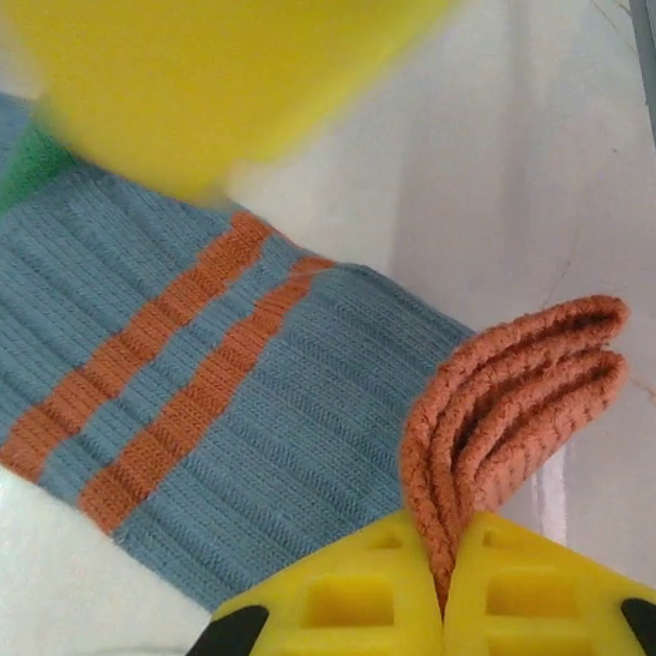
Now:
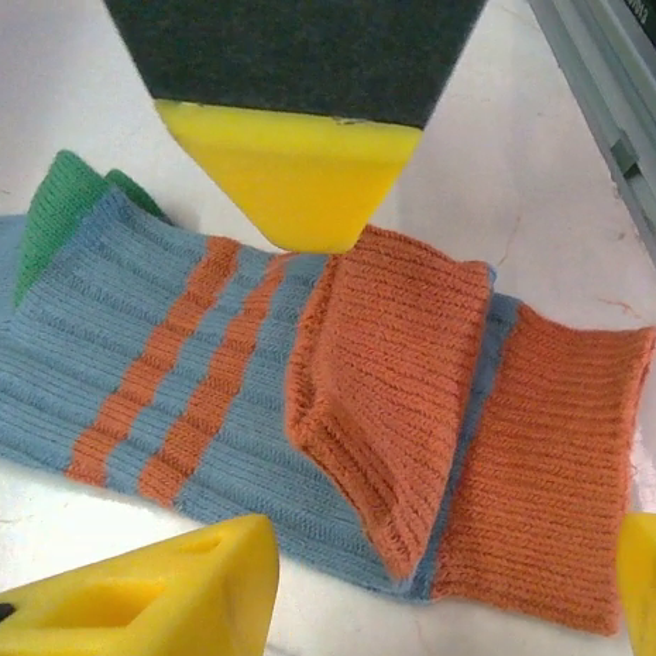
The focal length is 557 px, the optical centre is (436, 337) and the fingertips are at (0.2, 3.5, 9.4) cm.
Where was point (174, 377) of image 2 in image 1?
[152, 372]
